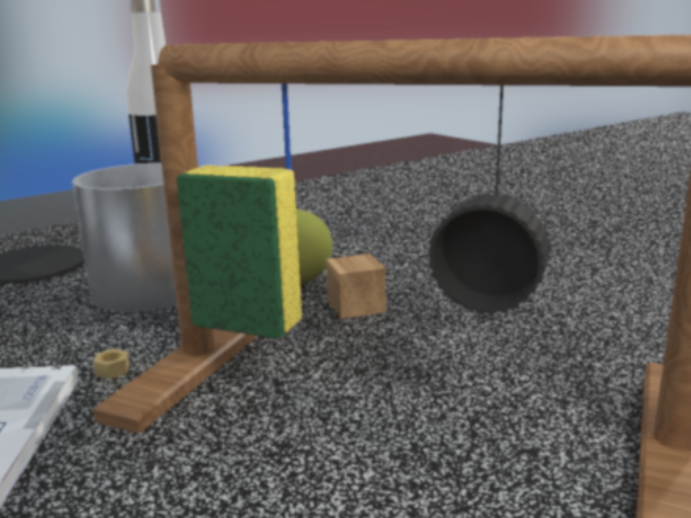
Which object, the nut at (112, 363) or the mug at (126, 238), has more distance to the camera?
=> Of the two, the nut at (112, 363) and the mug at (126, 238), the farther is the mug.
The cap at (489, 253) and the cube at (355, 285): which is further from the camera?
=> As for the cap at (489, 253) and the cube at (355, 285), the farther away is the cube.
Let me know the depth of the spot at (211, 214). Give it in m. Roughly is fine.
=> The range from the camera to the spot at (211, 214) is 0.37 meters.
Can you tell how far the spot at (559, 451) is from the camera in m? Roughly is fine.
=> Looking through the camera, the spot at (559, 451) is about 0.35 meters away.
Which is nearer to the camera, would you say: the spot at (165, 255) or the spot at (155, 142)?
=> The nearer to the camera, of the spot at (165, 255) and the spot at (155, 142), is the spot at (165, 255).
